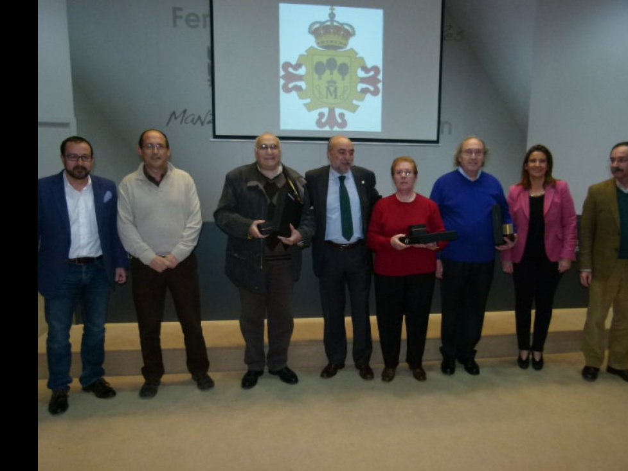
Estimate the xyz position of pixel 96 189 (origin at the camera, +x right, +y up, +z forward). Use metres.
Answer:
(-1.27, 0.27, 2.89)

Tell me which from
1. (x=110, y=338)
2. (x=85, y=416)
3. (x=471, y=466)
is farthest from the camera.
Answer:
(x=110, y=338)

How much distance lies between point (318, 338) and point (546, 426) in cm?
167

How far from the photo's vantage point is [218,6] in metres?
3.96

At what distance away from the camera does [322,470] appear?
2.21 m

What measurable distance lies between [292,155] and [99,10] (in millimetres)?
1875

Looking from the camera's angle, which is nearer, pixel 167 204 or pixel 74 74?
pixel 167 204

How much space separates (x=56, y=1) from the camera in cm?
389

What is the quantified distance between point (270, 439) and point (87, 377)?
4.38ft

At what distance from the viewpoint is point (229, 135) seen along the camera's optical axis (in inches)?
162

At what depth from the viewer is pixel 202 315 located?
4250 mm

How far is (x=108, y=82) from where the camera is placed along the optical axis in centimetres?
399

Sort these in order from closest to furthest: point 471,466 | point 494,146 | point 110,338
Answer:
point 471,466 → point 110,338 → point 494,146

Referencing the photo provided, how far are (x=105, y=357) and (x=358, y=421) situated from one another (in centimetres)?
185

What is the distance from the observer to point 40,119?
4.00m

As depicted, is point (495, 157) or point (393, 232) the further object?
point (495, 157)

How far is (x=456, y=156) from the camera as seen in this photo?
312 centimetres

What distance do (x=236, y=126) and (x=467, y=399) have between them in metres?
2.82

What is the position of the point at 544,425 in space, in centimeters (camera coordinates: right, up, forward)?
(128, -106, 253)

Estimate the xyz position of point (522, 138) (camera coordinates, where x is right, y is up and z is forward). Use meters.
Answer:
(1.99, 0.93, 4.37)

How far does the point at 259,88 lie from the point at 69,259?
209 centimetres

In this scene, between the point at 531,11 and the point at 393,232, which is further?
the point at 531,11

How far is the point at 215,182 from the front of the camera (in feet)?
13.7
